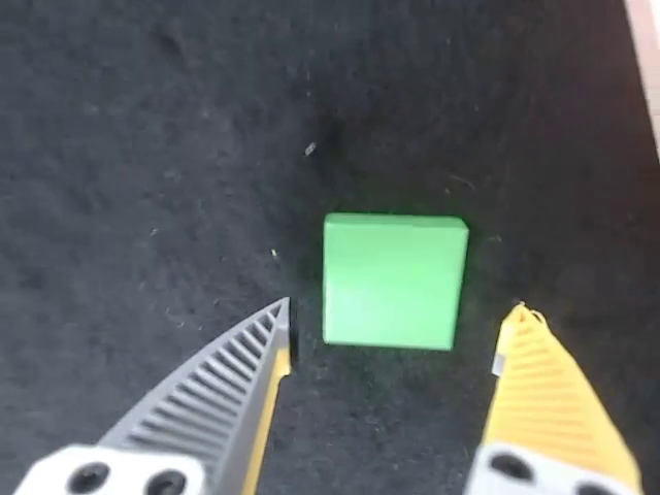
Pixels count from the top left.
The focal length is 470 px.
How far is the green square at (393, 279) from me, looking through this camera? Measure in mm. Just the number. 121
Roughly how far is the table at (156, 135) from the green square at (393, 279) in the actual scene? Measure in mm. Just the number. 73
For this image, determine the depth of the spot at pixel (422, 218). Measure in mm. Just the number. 122
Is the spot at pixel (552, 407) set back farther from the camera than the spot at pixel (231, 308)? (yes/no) No
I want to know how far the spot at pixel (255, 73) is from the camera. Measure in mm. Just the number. 117
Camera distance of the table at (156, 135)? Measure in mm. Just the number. 124
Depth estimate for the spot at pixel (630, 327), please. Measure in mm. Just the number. 132
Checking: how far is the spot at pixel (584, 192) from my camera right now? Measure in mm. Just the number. 120
